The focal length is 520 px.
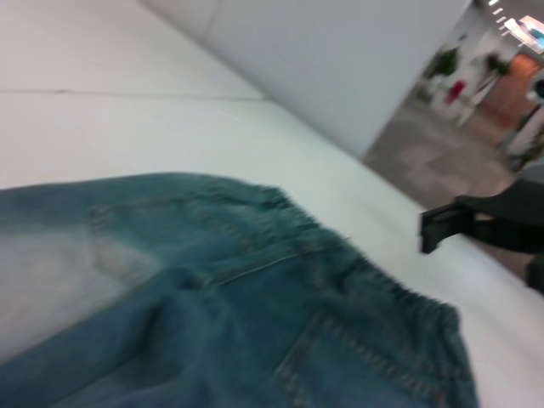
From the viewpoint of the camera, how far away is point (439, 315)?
504 mm

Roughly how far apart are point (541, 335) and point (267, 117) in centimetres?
49.3

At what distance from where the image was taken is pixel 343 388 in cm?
37.0

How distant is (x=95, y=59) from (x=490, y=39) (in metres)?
5.286

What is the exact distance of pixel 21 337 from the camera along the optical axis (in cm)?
27.4

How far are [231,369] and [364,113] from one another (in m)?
0.653

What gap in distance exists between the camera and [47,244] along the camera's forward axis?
13.23 inches

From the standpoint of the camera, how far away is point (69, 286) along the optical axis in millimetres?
317

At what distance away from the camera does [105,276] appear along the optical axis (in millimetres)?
339

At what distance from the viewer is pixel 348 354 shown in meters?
0.409

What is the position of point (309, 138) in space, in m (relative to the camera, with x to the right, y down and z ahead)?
(0.073, -0.115, 0.859)

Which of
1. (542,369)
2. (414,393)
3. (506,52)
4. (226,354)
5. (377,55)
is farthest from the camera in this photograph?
(506,52)

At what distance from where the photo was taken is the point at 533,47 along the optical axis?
4.966 m

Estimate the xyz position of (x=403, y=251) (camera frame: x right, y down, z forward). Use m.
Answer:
(0.173, 0.056, 0.653)

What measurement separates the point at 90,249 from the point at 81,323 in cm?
8.1

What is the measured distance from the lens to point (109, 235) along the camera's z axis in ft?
1.230

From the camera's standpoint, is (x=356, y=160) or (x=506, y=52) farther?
(x=506, y=52)

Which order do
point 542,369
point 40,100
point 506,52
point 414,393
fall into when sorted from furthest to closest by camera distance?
point 506,52 → point 542,369 → point 40,100 → point 414,393

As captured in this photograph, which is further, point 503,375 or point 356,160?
point 356,160

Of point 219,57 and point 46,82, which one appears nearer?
point 46,82

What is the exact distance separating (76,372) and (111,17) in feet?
2.320

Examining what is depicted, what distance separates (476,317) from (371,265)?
0.157 metres

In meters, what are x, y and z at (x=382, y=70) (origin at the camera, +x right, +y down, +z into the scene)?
(0.194, -0.227, 0.865)
